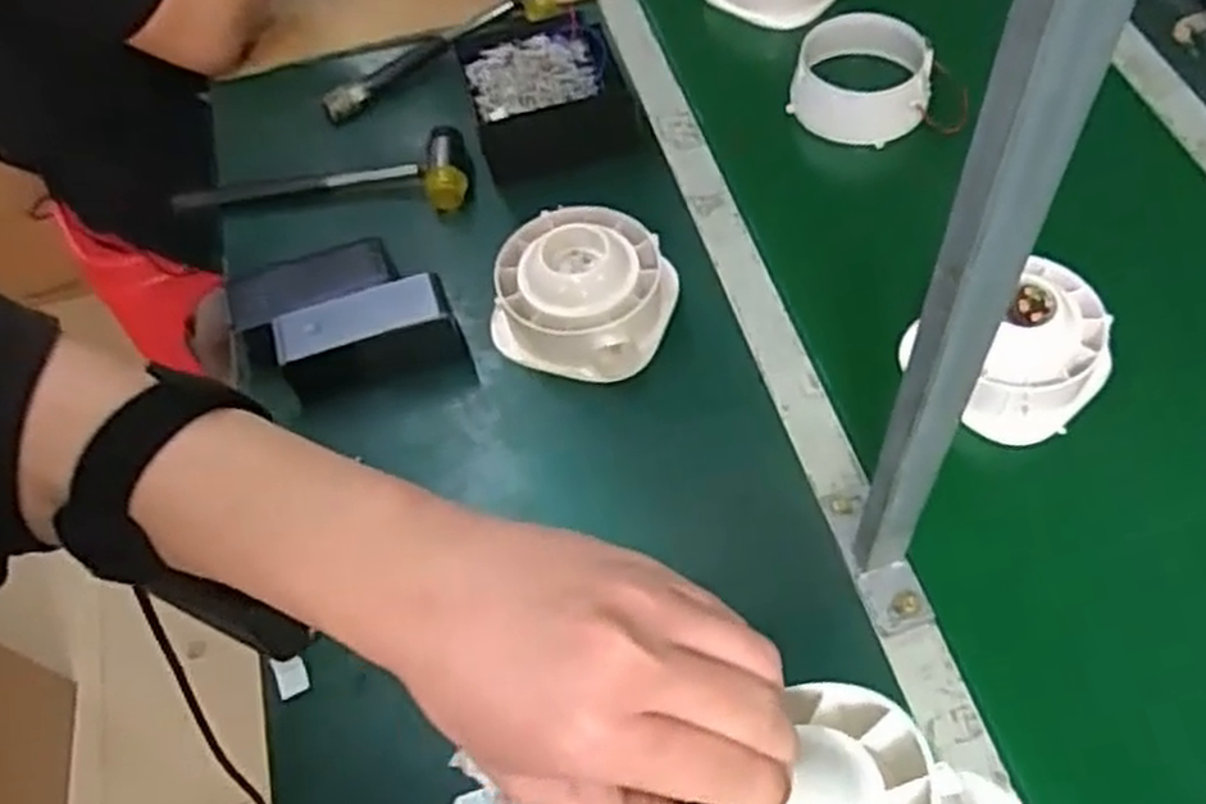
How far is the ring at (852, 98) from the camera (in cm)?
89.4
